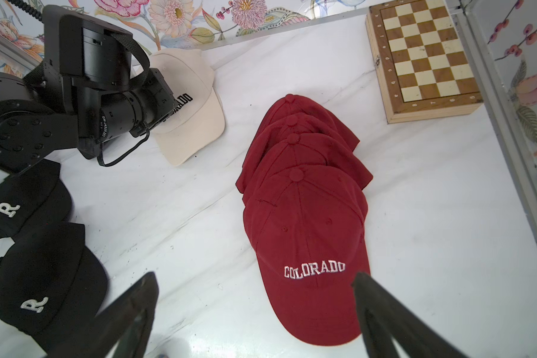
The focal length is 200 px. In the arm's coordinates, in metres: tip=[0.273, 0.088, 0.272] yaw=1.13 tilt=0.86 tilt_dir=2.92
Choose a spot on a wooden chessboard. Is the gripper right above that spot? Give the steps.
Wooden chessboard: at (429, 87)
Spot straight below the gripper: (290, 266)
Gap right in the picture ≈ 0.238 m
Gap up in the picture ≈ 0.254 m
Picture right, in the arm's axes = (cos(yaw), sin(yaw)) = (cos(1.13), sin(1.13)) = (0.427, 0.904)
Picture up, in the arm's axes = (-sin(yaw), cos(yaw)) = (-0.904, 0.427)
Move = gap right × picture right + gap up × picture up = 0.238 × (0.427, 0.904) + 0.254 × (-0.904, 0.427) = (-0.128, 0.324) m
New position = tip + move = (0.273, 0.088) + (-0.128, 0.324) = (0.145, 0.412) m
Length of the move = √((-0.128)² + 0.324²) = 0.348 m
Lined up (within 0.02 m)? 0.348 ≥ 0.02, so no
